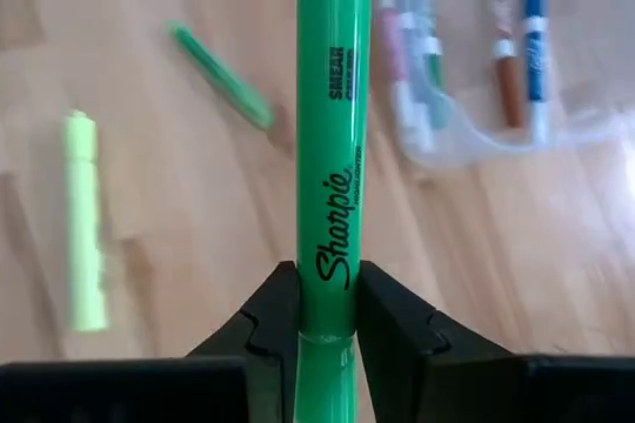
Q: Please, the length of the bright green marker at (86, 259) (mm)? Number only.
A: 117
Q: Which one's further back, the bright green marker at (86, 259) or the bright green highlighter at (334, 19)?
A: bright green marker
